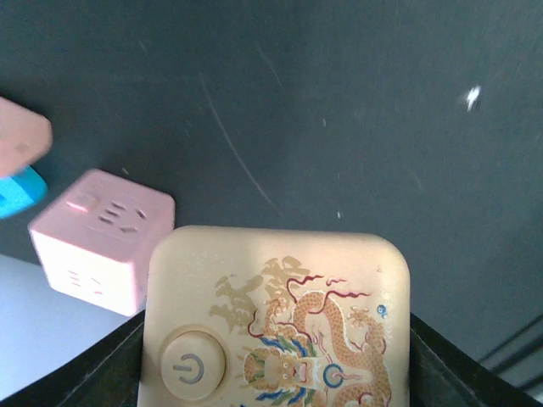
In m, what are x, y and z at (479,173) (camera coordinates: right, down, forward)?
(0.103, -0.015, 0.164)

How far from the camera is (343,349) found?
72mm

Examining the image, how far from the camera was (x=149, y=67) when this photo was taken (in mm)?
170

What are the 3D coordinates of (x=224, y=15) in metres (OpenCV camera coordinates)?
(-0.021, -0.083, 0.145)

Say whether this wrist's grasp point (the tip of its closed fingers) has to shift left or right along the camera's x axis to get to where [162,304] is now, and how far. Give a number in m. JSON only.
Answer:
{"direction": "left", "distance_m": 0.026}

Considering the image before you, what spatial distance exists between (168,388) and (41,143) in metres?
0.193

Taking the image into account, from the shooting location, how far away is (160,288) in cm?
7.7

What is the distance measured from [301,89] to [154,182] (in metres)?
0.120

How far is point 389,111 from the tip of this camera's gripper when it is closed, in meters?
0.111

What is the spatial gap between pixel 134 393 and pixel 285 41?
0.460 feet

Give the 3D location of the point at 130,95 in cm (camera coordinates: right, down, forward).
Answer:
(-7.8, -6.0, 18.3)

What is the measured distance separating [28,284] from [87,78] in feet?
0.938

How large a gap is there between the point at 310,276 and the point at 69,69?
0.184 metres

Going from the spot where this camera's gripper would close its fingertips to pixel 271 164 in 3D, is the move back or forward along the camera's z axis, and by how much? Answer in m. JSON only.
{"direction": "forward", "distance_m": 0.096}

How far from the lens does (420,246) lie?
8.05 inches

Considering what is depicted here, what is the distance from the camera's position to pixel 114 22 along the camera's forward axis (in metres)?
0.159

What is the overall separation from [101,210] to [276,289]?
164 millimetres

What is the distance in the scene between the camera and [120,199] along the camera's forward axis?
8.28 inches

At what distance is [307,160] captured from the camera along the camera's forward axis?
0.603ft

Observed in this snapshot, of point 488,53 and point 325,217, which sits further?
point 325,217

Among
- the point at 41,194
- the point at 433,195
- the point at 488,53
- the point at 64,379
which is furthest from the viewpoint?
the point at 41,194

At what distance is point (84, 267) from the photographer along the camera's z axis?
19.3 centimetres

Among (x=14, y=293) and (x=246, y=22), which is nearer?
(x=246, y=22)

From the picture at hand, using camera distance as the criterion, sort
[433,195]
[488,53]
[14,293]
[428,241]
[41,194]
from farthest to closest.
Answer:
[14,293]
[41,194]
[428,241]
[433,195]
[488,53]

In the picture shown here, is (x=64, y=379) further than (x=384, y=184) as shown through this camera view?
No

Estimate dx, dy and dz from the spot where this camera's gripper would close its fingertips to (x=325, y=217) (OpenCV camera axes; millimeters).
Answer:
(33, -25, 112)

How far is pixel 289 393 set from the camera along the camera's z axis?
0.233 feet
